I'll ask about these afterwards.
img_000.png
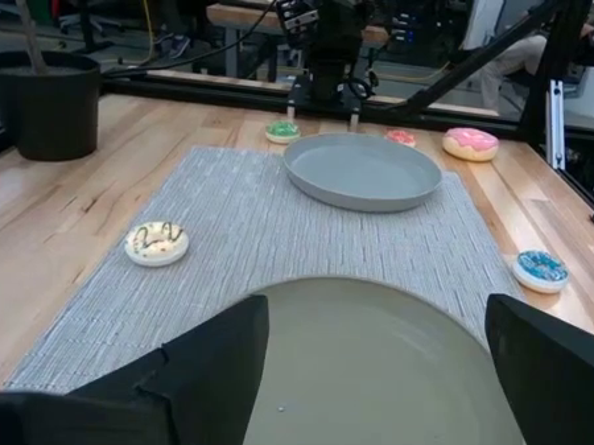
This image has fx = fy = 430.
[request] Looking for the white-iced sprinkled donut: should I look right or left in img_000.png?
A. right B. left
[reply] B.
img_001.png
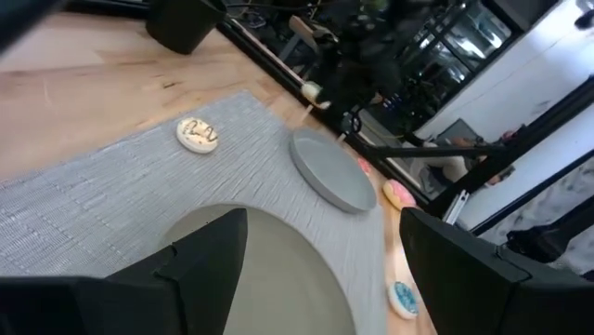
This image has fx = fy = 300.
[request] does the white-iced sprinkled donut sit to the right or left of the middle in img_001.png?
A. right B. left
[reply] B.
